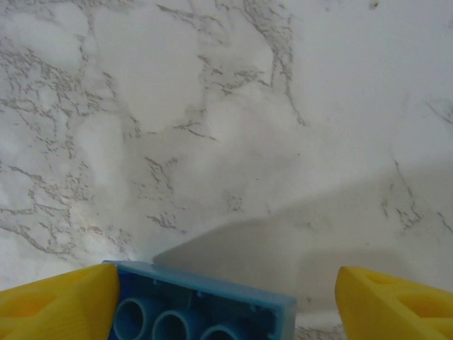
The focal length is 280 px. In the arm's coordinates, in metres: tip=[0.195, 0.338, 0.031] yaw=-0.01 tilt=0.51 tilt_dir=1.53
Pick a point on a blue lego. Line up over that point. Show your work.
Blue lego: at (165, 304)
Spot straight below the gripper: (228, 279)
Gap right in the picture ~ -0.021 m
Gap up in the picture ~ -0.008 m
Picture right, in the arm's axes = (cos(yaw), sin(yaw)) = (cos(-0.01), sin(-0.01)) = (1.000, -0.010)
Picture up, in the arm's axes = (-sin(yaw), cos(yaw)) = (0.010, 1.000)
Move = gap right * picture right + gap up * picture up = -0.021 * (1.000, -0.010) + (-0.008) * (0.010, 1.000) = (-0.021, -0.008) m
Goal = tip + move = (0.195, 0.338) + (-0.021, -0.008) = (0.174, 0.330) m
Length of the move = sqrt((-0.021)**2 + (-0.008)**2) = 0.022 m
Lined up before moving (within 0.02 m)? 0.022 >= 0.02, so no
